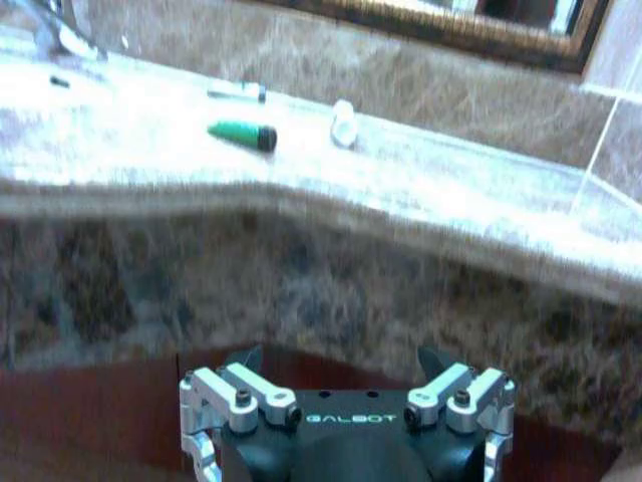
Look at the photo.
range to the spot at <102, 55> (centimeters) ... 69.0
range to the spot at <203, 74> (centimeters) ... 69.4
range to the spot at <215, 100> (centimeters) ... 59.4
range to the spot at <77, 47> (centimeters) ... 67.1
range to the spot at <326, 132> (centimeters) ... 55.6
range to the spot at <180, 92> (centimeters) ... 60.0
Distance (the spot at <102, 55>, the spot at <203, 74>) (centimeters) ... 21.5
